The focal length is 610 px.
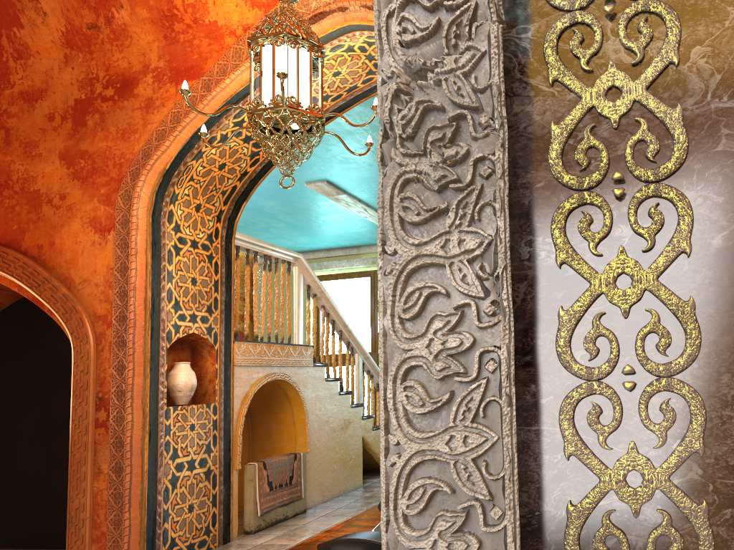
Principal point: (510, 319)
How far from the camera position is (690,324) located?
3.43 ft

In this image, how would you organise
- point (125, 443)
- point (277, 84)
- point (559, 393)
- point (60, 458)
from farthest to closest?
point (60, 458) → point (125, 443) → point (277, 84) → point (559, 393)

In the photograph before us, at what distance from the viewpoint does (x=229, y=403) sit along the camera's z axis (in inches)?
238

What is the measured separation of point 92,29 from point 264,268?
2682mm

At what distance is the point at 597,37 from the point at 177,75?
5321 millimetres

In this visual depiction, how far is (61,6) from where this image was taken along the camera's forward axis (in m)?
5.20

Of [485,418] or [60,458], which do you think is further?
[60,458]

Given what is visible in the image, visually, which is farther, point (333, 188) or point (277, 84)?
point (333, 188)

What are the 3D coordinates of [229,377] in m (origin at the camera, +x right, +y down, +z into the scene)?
(-2.82, 0.59, 6.06)

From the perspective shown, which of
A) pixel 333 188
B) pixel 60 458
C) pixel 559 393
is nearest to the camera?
pixel 559 393

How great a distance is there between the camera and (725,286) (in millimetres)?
1045

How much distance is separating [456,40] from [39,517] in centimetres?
720

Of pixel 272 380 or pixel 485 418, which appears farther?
pixel 272 380

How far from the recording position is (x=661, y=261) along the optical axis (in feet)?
3.50

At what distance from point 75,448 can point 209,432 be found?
1.03m

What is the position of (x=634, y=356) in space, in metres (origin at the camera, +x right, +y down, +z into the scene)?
(0.21, 0.07, 1.07)

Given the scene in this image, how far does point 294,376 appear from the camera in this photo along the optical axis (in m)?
7.22

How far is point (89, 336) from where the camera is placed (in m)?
5.13

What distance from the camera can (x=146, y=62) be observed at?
5.26 m

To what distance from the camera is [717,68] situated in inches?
42.5

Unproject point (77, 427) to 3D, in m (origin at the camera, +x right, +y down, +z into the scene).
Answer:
(-3.61, 0.90, 5.06)

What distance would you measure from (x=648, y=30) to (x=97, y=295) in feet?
18.3

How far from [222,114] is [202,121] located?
196 millimetres
